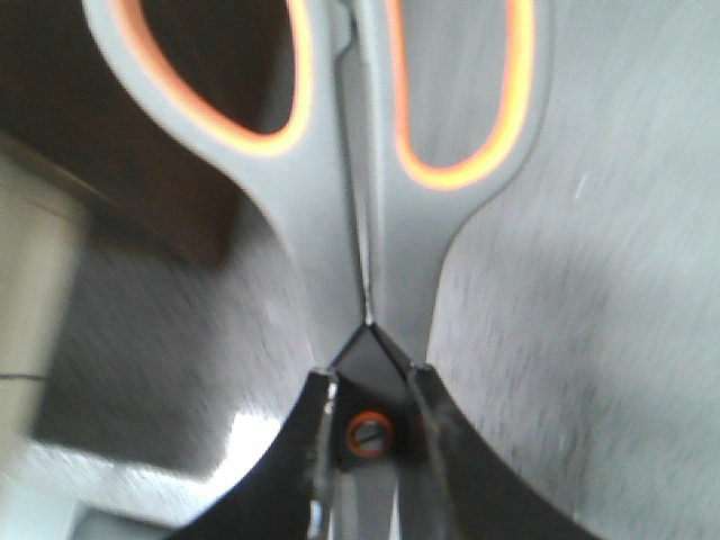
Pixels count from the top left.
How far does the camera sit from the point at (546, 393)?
Close to 276 mm.
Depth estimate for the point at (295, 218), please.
Depth: 106 mm.
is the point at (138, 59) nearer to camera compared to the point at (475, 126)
yes
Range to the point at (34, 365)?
I'd say 291 mm.
